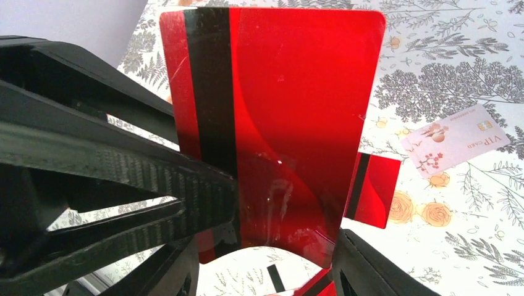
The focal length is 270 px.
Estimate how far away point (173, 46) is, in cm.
6.6
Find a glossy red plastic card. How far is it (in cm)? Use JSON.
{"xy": [278, 111], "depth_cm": 7.3}
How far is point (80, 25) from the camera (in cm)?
55.4
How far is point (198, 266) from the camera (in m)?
0.095
